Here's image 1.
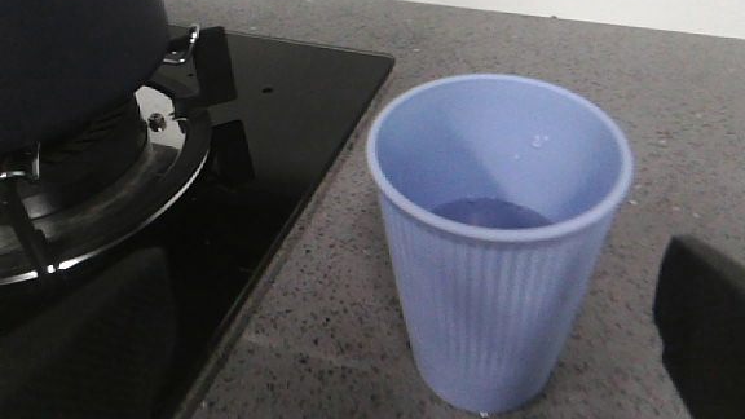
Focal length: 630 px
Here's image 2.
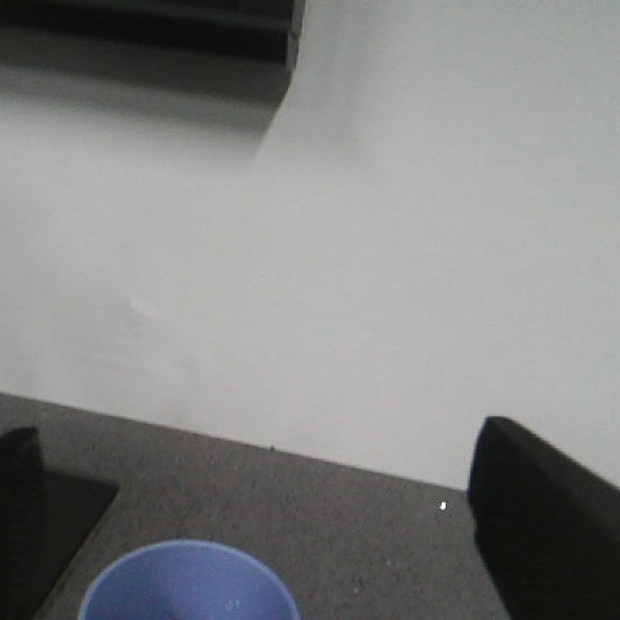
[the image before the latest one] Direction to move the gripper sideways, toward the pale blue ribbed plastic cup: right.
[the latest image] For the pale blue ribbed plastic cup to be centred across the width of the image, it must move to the right.
